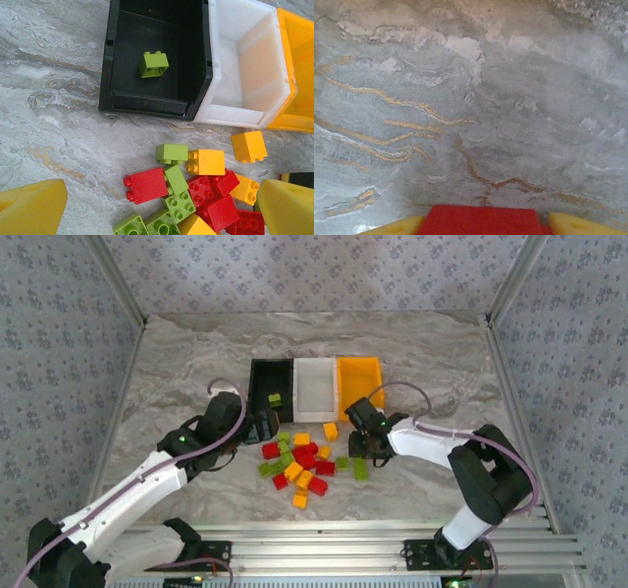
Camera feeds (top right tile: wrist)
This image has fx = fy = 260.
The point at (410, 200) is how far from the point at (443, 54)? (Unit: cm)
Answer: ~5.6 cm
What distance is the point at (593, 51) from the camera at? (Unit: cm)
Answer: ~8.5 cm
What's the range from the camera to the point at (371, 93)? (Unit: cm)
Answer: ~9.6 cm
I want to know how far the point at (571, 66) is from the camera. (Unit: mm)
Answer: ~86 mm
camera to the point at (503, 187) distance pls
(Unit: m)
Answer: ~0.092 m
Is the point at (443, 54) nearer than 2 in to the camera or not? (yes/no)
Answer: no
